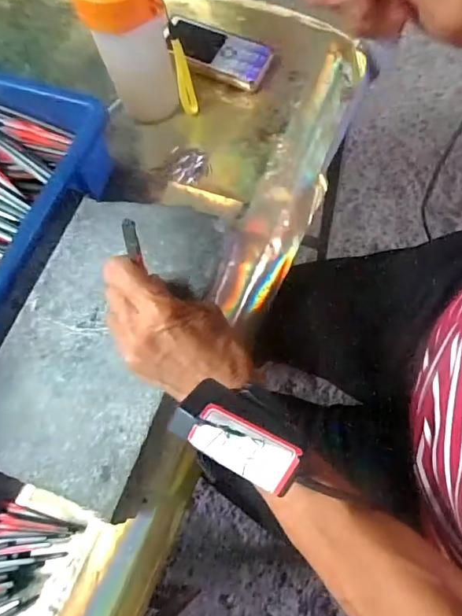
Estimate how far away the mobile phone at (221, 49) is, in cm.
48.7
